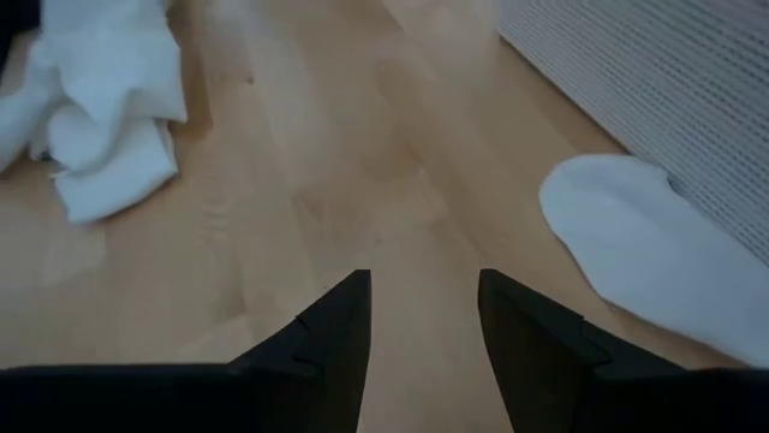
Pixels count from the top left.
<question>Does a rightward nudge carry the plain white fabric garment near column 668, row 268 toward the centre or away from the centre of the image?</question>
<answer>Away from the centre</answer>
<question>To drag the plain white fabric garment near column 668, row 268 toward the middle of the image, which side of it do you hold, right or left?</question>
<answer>Left</answer>
